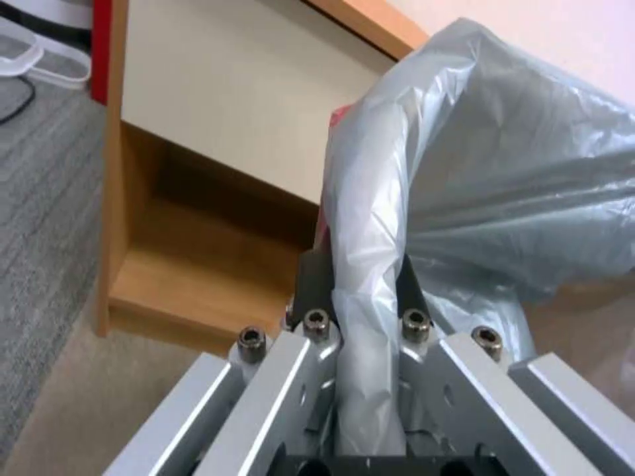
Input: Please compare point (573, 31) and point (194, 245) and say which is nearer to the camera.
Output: Point (194, 245).
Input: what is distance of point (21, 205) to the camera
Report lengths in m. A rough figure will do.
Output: 0.53 meters.
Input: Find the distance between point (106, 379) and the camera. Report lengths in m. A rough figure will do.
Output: 0.43 meters.
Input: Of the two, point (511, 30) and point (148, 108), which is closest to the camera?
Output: Point (148, 108).
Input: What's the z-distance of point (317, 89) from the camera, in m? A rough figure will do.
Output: 0.31 meters.
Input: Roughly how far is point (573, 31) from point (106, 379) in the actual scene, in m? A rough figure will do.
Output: 0.96 meters.
